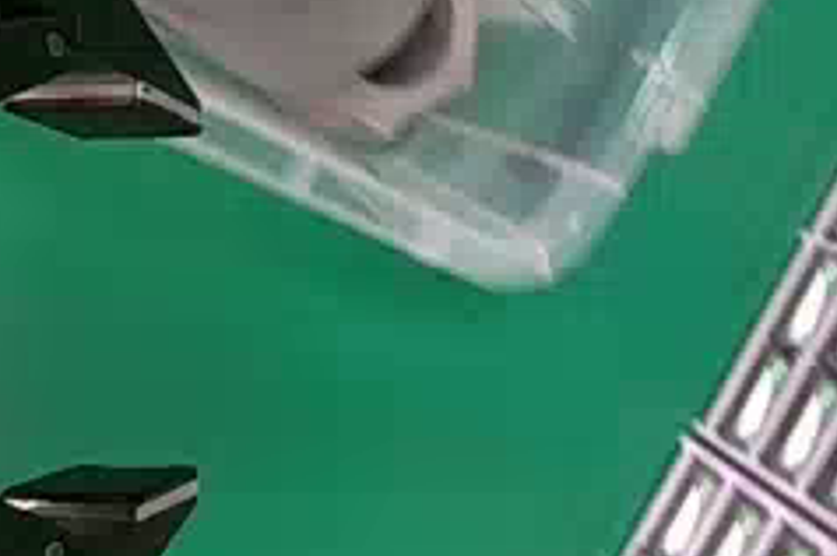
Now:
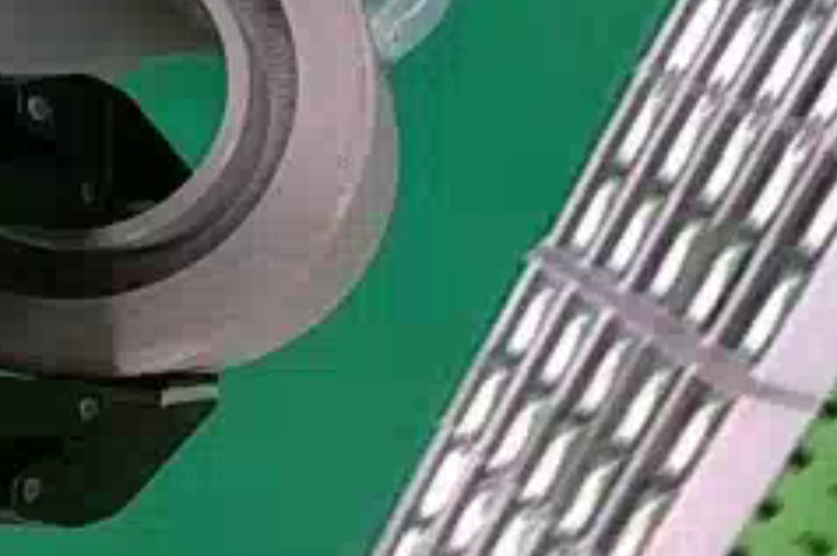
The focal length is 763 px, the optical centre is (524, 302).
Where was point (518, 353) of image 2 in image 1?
[672, 555]
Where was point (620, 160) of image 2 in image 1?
[790, 335]
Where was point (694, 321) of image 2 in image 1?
out of view
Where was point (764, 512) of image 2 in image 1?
out of view
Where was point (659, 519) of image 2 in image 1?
out of view
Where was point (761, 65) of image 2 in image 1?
out of view
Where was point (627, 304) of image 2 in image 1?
[805, 510]
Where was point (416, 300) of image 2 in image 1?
[560, 494]
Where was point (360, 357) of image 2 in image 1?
out of view
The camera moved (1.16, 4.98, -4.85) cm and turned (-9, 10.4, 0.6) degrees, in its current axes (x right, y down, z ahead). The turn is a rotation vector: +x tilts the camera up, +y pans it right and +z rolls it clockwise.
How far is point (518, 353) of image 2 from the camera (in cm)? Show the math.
Match in image 1: (672, 555)
Lens distortion: small
Without the rotation = (672, 555) rotated by (9, -10.4, -0.6) degrees = (530, 423)
Parallax in y = 423 - 353 = 70 px
Pixels from centre = 423 - 302 = 121 px
Depth = (focal length · move down - pixels from centre · move ahead) / parallax = (763 · 4.98 - 121 · (-4.85)) / 70 = (3799.74 - (-586.85)) / 70 = 4386.59 / 70 = 62.7 cm
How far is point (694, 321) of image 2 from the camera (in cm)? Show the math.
Match in image 1: out of view, so can't triangulate
Estimated depth ≈ 53.2 cm
